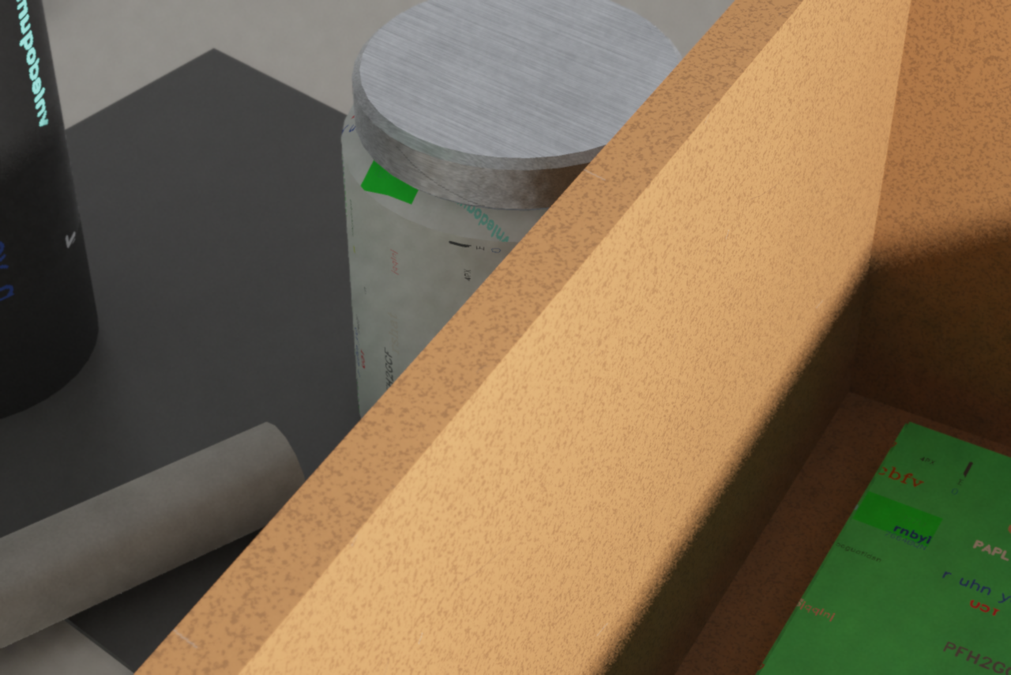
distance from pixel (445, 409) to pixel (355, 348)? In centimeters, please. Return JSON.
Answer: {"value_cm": 22.7}
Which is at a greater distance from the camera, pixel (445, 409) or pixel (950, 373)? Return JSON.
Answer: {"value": "pixel (950, 373)"}
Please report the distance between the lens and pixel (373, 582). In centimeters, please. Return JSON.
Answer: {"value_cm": 28.0}
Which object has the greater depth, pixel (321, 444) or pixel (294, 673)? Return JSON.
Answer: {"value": "pixel (321, 444)"}
